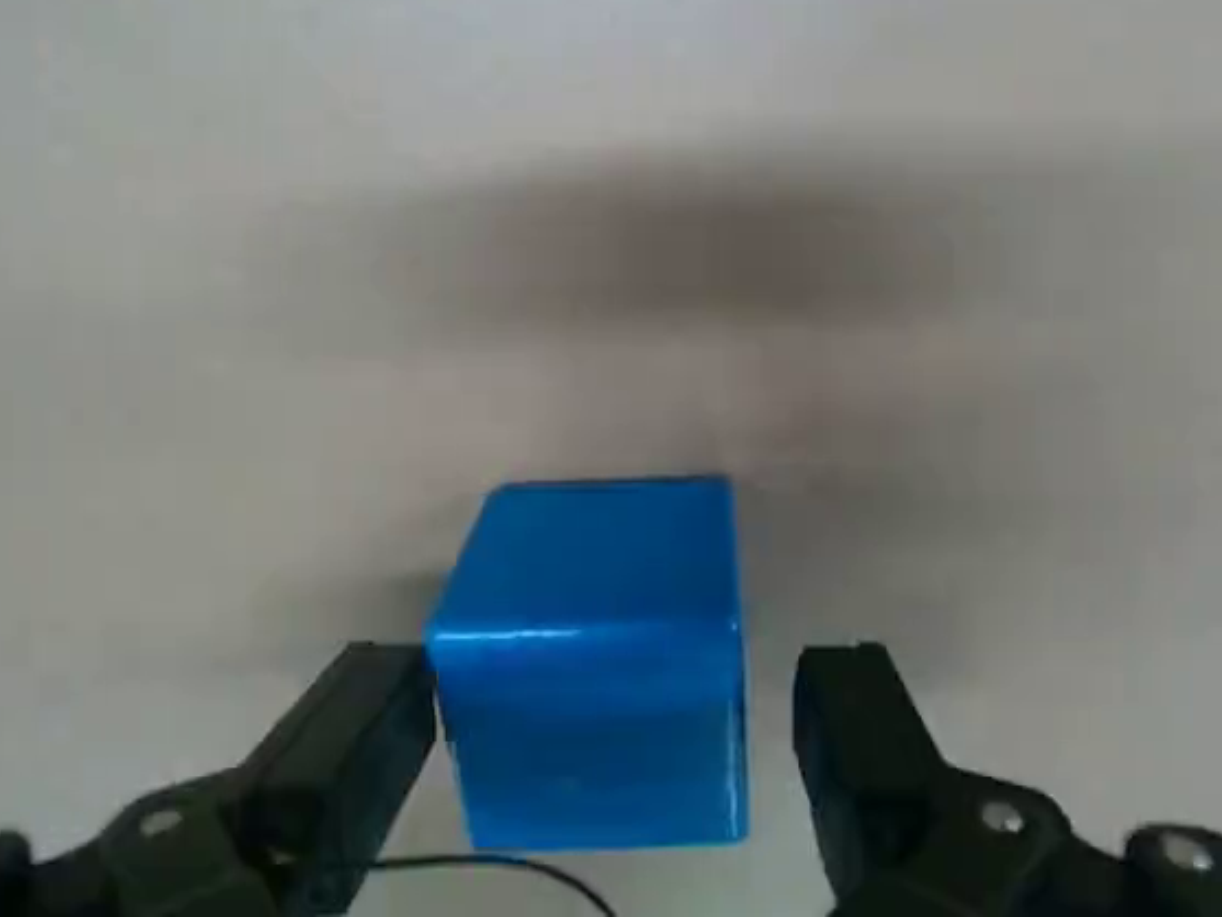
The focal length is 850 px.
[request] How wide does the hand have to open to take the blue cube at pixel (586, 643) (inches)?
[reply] ~1.9 inches
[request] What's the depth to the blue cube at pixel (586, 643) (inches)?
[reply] ~5.1 inches
